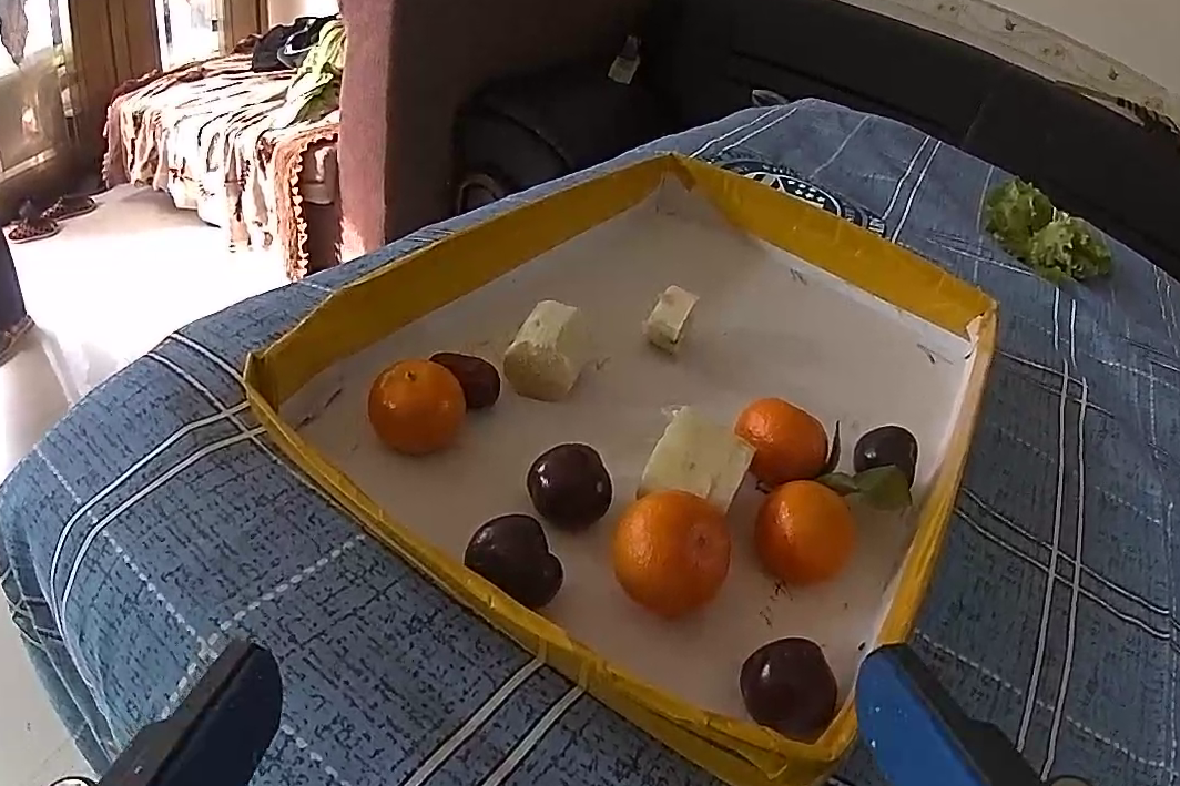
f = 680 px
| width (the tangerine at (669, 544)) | 3.6 cm |
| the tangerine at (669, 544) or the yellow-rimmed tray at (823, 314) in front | the tangerine |
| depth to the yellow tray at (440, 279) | 29.3 cm |
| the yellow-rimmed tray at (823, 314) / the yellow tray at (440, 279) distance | 20.7 cm |
